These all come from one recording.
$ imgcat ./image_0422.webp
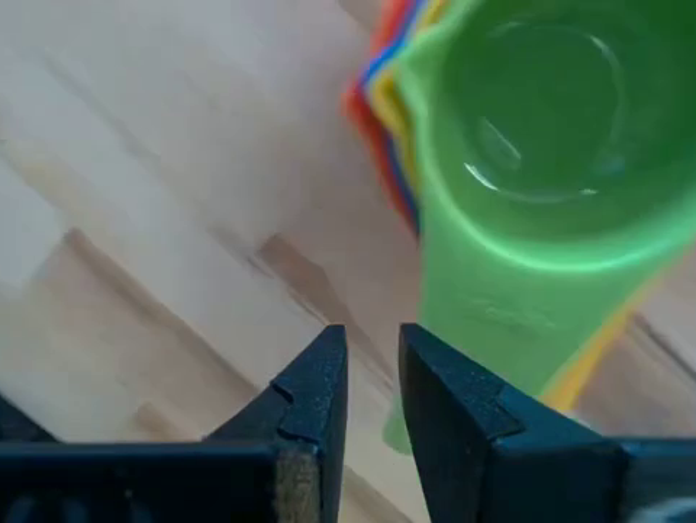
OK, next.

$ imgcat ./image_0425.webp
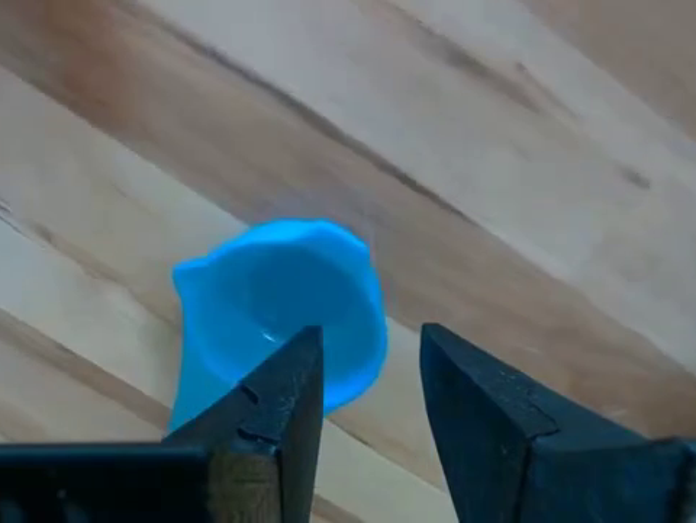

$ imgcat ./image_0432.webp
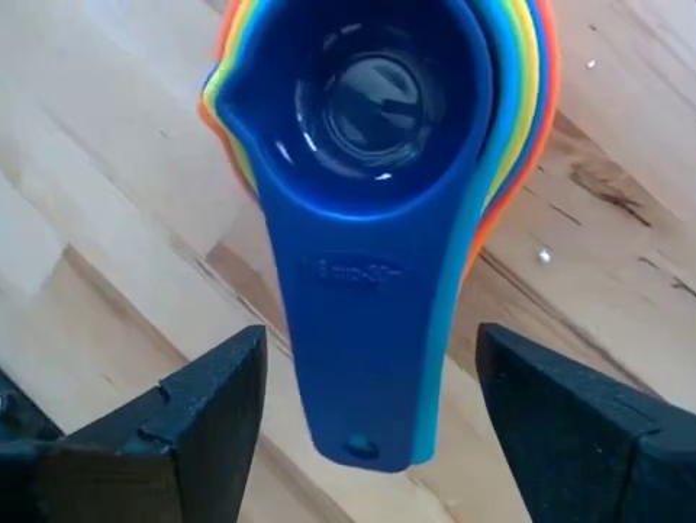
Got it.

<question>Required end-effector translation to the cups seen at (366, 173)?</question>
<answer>Left by 0.3 cm, up by 3.7 cm and forward by 1.4 cm</answer>
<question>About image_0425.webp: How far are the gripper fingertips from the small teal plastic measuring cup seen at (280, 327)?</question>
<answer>4.4 cm</answer>
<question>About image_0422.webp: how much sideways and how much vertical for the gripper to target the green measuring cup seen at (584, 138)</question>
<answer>Right by 6.7 cm and up by 4.1 cm</answer>
